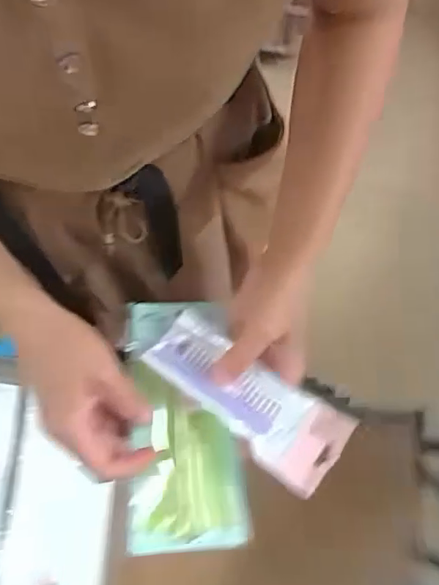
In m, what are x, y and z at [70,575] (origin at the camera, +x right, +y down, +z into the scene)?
(-0.157, 0.298, 0.531)

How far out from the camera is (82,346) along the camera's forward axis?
34.1 cm

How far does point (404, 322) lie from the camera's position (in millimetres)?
1247

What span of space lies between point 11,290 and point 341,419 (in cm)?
24.4

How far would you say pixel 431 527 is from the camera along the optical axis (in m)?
0.49

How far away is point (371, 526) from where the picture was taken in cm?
53.0

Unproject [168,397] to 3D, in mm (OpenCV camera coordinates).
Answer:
(-36, 75, 361)

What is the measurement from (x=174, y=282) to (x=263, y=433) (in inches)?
11.47

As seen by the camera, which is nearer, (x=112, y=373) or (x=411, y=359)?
(x=112, y=373)

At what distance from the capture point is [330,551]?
0.54 m

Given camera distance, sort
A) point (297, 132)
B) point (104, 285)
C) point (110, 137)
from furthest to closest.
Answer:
1. point (104, 285)
2. point (297, 132)
3. point (110, 137)

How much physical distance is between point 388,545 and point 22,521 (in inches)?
14.89

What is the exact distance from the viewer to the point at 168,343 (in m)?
0.37

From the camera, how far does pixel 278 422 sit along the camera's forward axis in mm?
343

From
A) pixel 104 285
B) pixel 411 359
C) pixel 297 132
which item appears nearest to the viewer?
pixel 297 132

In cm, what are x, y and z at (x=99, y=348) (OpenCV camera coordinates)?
(-8.2, 3.8, 34.2)

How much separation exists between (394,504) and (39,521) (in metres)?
0.37

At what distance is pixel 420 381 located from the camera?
119.0cm

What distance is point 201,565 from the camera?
0.54m

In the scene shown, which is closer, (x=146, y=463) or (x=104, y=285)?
(x=146, y=463)

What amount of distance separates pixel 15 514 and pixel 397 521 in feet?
1.29

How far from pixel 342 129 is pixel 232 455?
0.813ft

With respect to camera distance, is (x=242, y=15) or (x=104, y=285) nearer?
(x=242, y=15)
